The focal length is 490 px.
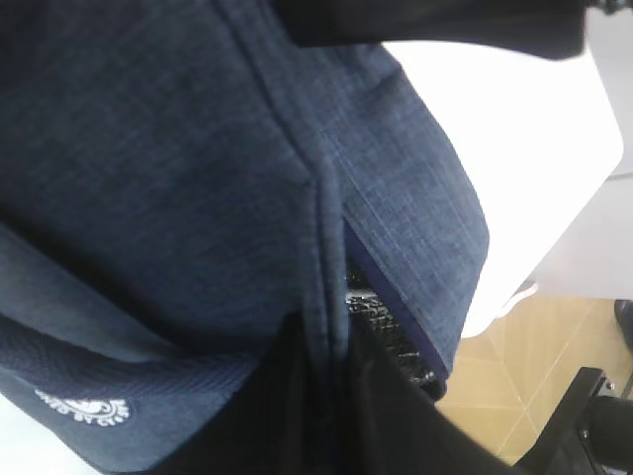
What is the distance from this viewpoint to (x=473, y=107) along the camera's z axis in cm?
48.8

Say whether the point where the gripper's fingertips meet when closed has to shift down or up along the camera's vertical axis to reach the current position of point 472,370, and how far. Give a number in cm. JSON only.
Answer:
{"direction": "down", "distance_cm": 43.9}

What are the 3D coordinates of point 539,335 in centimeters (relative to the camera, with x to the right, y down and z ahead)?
(79.1, 40.7, 174.0)

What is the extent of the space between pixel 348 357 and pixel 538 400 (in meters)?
1.896

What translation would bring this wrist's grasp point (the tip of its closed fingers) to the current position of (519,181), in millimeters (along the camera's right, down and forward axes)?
(213, -74, 399)

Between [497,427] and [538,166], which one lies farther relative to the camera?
[497,427]

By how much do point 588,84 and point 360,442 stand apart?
0.652m

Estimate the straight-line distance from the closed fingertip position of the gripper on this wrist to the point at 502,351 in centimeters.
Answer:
167.7

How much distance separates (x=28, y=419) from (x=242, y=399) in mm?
255

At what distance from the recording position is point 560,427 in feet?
1.665

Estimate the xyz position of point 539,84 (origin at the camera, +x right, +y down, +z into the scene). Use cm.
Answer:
(24.9, -15.2, 54.8)

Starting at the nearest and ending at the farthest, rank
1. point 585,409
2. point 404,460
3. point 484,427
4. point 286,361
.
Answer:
point 404,460 < point 286,361 < point 585,409 < point 484,427

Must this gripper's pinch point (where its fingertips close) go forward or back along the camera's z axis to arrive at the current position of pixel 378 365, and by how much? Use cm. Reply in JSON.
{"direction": "back", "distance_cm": 2.9}

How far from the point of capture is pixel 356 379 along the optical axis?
0.087m

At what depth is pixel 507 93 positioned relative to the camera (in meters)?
0.517

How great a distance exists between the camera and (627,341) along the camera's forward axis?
6.747 feet

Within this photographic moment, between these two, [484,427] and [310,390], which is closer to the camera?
[310,390]

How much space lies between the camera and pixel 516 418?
5.426ft

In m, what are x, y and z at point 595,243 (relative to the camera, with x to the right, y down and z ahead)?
(0.701, 0.057, 1.232)

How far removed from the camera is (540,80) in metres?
0.549

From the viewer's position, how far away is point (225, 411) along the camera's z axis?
0.078 metres

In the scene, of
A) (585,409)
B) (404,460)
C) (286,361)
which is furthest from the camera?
(585,409)

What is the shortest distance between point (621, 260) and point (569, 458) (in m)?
0.901

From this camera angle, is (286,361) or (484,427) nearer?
(286,361)

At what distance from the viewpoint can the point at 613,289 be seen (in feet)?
4.433

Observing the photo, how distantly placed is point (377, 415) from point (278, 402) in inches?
0.64
